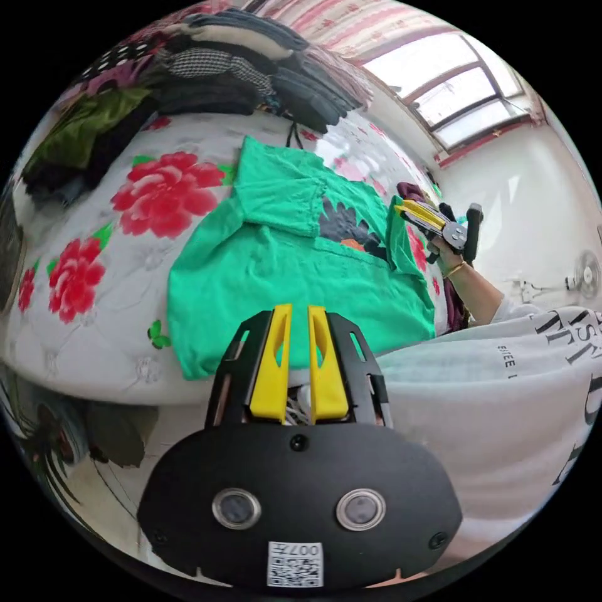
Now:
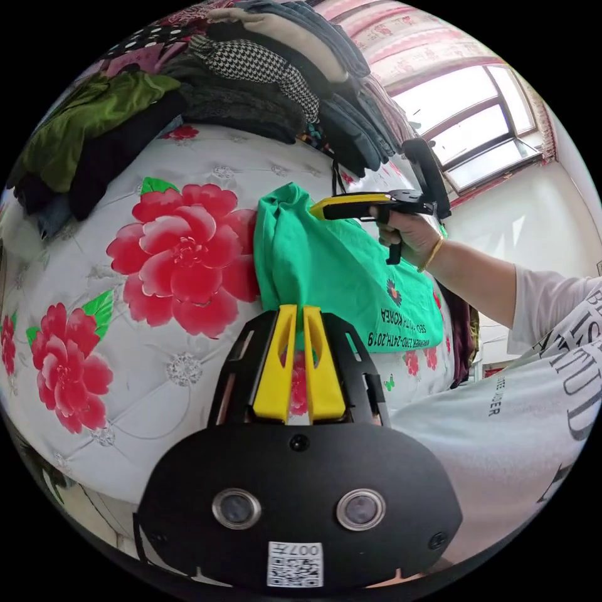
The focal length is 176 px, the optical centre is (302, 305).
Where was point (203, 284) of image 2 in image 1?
[173, 207]
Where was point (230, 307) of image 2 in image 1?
[190, 218]
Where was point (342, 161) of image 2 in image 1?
[302, 122]
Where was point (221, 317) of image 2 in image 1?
[184, 224]
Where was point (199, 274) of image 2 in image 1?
[171, 202]
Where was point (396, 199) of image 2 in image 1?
moved
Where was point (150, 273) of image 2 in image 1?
[141, 206]
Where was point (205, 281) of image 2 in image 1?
[175, 205]
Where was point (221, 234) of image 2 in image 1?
[187, 179]
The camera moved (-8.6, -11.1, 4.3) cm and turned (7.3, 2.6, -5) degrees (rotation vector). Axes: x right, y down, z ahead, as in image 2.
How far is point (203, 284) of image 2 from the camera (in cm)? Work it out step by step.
In image 1: (173, 207)
Lens distortion: too large to triangulate
Depth ≈ 15.5 cm
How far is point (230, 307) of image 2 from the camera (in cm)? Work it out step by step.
In image 1: (190, 218)
Lens distortion: too large to triangulate
Depth ≈ 16.5 cm
